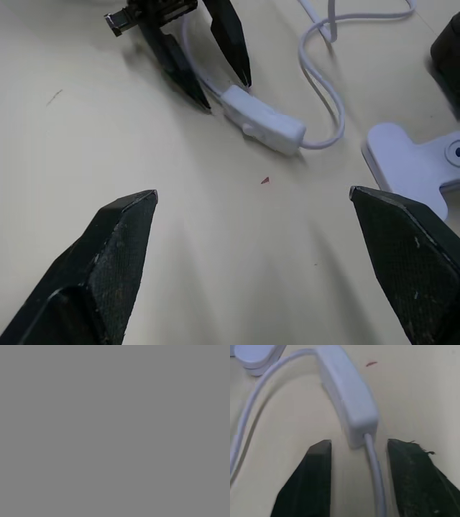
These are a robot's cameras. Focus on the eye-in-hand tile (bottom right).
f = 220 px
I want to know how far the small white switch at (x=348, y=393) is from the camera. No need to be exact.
10 centimeters

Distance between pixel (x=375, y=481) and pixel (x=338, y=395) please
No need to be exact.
4 centimeters

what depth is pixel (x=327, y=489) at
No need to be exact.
7 centimeters

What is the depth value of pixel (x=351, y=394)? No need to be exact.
10 centimeters

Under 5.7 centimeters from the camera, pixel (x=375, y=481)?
no

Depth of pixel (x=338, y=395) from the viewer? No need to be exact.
10 centimeters

